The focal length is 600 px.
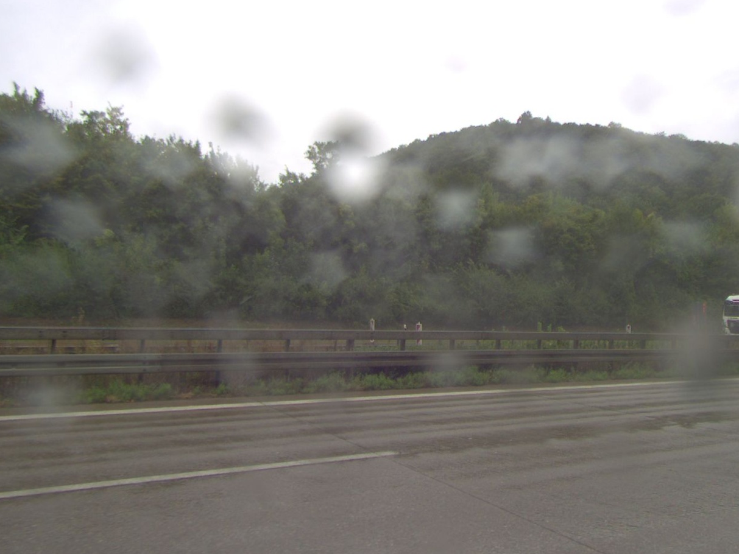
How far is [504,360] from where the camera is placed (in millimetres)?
14482

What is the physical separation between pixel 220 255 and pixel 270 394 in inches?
1022

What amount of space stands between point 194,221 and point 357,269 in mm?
11752

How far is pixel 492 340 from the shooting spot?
48.7ft

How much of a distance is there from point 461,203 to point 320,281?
15.2 m

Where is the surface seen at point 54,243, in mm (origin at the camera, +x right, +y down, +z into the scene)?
(-17117, -1754, 32682)

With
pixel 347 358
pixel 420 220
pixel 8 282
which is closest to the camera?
pixel 347 358

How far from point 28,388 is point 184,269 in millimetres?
25581

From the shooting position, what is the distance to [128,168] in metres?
37.3

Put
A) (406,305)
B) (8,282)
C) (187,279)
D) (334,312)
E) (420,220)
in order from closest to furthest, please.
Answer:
(8,282)
(187,279)
(334,312)
(406,305)
(420,220)

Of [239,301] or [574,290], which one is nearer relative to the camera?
[239,301]

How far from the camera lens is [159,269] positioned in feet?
111

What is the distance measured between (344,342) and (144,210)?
2726cm

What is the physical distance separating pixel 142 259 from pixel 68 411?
27467mm

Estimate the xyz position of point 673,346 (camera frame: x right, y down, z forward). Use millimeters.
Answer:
(8577, 1902, 16866)

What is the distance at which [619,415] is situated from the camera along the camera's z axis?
29.1ft

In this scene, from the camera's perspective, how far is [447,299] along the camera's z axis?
4352cm

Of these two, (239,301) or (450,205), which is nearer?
(239,301)

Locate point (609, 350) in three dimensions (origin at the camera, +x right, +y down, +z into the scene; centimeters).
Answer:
(629, 187, 1565)

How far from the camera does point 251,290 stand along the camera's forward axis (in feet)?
120

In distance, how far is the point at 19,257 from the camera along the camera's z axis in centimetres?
3141

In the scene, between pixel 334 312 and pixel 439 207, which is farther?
pixel 439 207

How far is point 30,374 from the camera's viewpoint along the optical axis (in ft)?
29.9
